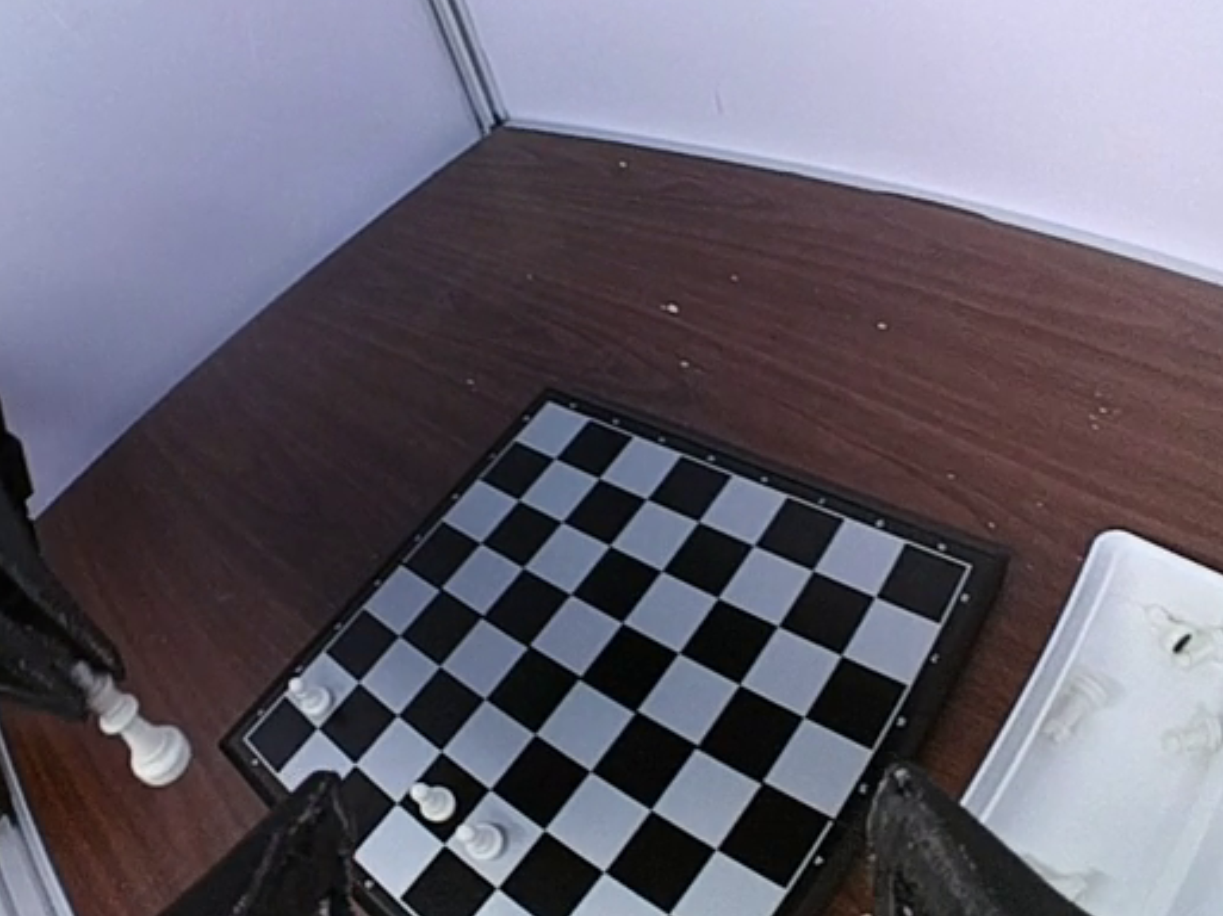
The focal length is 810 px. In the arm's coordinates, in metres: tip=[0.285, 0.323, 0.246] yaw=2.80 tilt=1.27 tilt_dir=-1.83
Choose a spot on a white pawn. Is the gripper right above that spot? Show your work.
White pawn: pixel (437, 802)
Where the gripper would land: below the picture
Error right in the picture ≈ -0.134 m
Error up in the picture ≈ 0.081 m
Picture right, in the arm's axes = (cos(yaw), sin(yaw)) = (cos(2.80), sin(2.80)) = (-0.942, 0.335)
Picture up, in the arm's axes = (-sin(yaw), cos(yaw)) = (-0.335, -0.942)
Move = error right × picture right + error up × picture up = -0.134 × (-0.942, 0.335) + 0.081 × (-0.335, -0.942) = (0.099, -0.121) m
New position = tip + move = (0.285, 0.323) + (0.099, -0.121) = (0.384, 0.202) m
Length of the move = √(0.099² + (-0.121)²) = 0.156 m
Lined up (within 0.02 m)? 0.156 ≥ 0.02, so no
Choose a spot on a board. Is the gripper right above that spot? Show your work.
Board: pixel (661, 652)
Where the gripper would land: below the picture
Error right in the picture ≈ -0.035 m
Error up in the picture ≈ 0.145 m
Picture right, in the arm's axes = (cos(yaw), sin(yaw)) = (cos(2.80), sin(2.80)) = (-0.942, 0.335)
Picture up, in the arm's axes = (-sin(yaw), cos(yaw)) = (-0.335, -0.942)
Move = error right × picture right + error up × picture up = -0.035 × (-0.942, 0.335) + 0.145 × (-0.335, -0.942) = (-0.016, -0.148) m
New position = tip + move = (0.285, 0.323) + (-0.016, -0.148) = (0.269, 0.175) m
Length of the move = √((-0.016)² + (-0.148)²) = 0.149 m
Lined up (within 0.02 m)? 0.149 ≥ 0.02, so no
